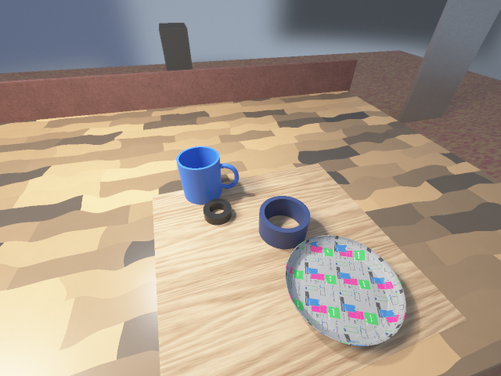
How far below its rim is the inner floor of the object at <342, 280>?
1.8 centimetres
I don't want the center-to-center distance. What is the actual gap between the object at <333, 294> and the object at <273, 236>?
0.9 centimetres
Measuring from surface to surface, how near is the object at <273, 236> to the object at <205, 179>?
8.7 centimetres
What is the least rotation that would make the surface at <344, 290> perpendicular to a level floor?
90 degrees
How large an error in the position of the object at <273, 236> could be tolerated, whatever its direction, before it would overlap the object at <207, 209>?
6.1 centimetres
